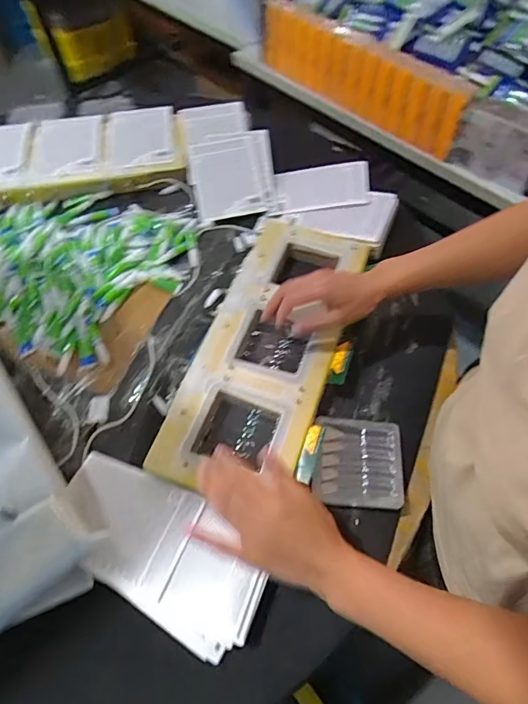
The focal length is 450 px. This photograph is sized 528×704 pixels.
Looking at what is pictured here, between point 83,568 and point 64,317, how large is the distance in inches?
13.27

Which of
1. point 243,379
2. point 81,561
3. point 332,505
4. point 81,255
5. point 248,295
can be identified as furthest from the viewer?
point 81,255

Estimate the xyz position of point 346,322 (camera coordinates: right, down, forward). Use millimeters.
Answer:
(101, -35, 549)

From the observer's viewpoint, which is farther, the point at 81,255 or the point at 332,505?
the point at 81,255

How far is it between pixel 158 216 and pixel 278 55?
1.522 ft

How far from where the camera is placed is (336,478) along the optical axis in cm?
53.1

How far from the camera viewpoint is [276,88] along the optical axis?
1.07 m

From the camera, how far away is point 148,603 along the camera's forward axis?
0.47 meters

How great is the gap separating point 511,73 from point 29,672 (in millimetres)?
1157

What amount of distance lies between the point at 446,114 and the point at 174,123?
0.49 meters

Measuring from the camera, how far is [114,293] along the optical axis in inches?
26.36

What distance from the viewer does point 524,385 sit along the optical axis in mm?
311

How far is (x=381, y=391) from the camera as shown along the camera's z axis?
23.49 inches

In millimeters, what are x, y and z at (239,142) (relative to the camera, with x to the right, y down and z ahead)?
(-44, -381, 818)

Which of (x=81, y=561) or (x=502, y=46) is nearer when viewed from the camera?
(x=81, y=561)

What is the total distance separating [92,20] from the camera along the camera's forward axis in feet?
6.91

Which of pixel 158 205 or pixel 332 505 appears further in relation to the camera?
pixel 158 205

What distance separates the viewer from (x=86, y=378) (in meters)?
0.63

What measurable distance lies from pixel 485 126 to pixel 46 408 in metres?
0.81

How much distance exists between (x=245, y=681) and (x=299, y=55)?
3.349ft

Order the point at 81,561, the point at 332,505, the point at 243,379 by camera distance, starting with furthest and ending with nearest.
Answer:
the point at 243,379 → the point at 332,505 → the point at 81,561

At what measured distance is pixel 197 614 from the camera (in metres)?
0.46

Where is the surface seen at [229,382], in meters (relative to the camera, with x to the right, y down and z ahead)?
(-0.043, 0.038, 0.574)
